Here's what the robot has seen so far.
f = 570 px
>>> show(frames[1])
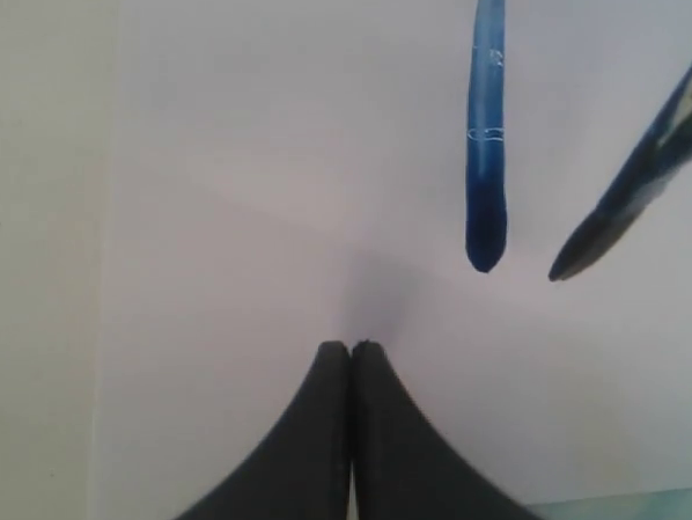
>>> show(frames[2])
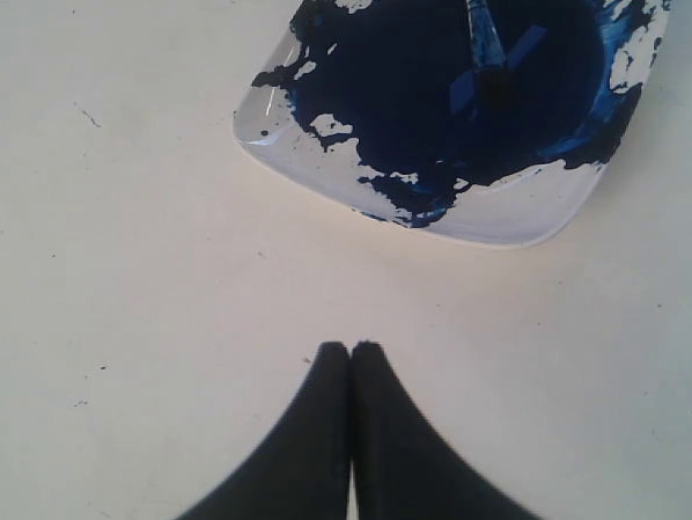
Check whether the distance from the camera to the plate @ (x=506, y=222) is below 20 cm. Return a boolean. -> False
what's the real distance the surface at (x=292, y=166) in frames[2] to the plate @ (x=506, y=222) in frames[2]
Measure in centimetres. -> Approx. 13.9 cm.
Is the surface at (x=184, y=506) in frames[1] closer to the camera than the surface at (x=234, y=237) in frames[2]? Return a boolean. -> True
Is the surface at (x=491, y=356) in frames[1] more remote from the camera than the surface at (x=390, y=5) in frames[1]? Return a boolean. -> False
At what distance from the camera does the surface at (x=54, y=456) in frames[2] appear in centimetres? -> Approx. 34.2 cm.
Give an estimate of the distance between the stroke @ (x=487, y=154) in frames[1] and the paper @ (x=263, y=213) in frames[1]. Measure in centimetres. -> Approx. 6.9 cm.
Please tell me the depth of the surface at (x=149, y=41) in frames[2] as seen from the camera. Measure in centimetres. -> Approx. 45.5 cm.
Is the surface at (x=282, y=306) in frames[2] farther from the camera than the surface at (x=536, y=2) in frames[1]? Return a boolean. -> True
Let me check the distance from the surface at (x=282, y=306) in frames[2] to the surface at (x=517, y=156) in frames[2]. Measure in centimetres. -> Approx. 16.6 cm.
